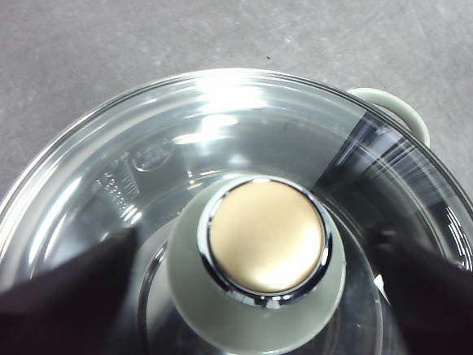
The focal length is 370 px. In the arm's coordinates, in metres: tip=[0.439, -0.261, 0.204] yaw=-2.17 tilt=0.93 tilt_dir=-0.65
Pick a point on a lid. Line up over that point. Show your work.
Lid: pixel (132, 161)
Where the gripper would land: (253, 234)
Gap right in the image: about -0.068 m
Gap up in the image: about 0.070 m
Image right, in the arm's axes = (cos(yaw), sin(yaw)) = (cos(-2.17), sin(-2.17)) = (-0.564, -0.826)
Image up, in the arm's axes = (-sin(yaw), cos(yaw)) = (0.826, -0.564)
Move = gap right * image right + gap up * image up = -0.068 * (-0.564, -0.826) + 0.070 * (0.826, -0.564) = (0.096, 0.017) m
New position = tip + move = (0.439, -0.261) + (0.096, 0.017) = (0.535, -0.244) m
Distance to move = sqrt(0.096^2 + 0.017^2) = 0.097 m
Lined up to begin with (within 0.02 m)? 0.097 >= 0.02, so no
